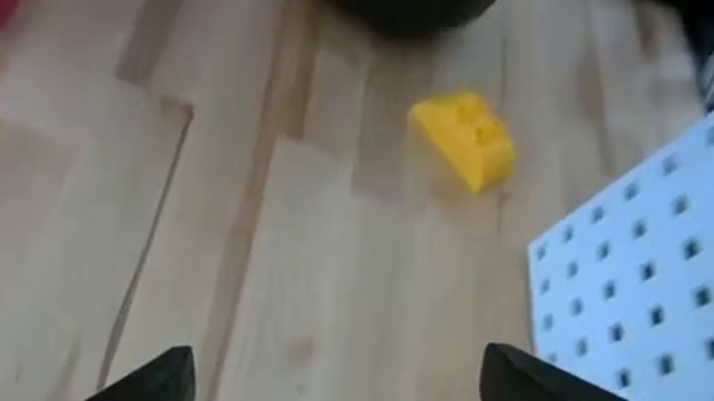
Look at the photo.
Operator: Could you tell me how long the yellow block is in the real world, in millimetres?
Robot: 60 millimetres
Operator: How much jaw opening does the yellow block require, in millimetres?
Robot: 36 millimetres
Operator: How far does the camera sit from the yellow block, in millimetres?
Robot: 321 millimetres
